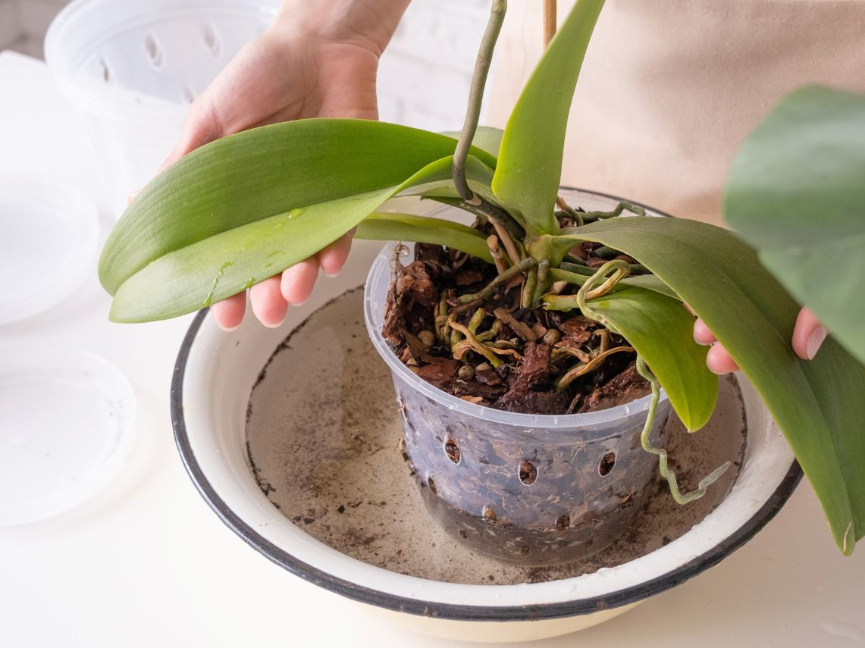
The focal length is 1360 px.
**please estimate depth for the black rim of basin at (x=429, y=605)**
~55.7 cm

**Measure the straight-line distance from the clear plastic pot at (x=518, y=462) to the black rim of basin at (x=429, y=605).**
~7.5 cm

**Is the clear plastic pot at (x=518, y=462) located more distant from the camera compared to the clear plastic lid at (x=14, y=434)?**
no

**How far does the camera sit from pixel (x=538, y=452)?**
~58.7 cm

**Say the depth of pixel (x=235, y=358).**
~68.4 cm

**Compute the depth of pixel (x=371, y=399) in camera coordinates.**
~73.3 cm

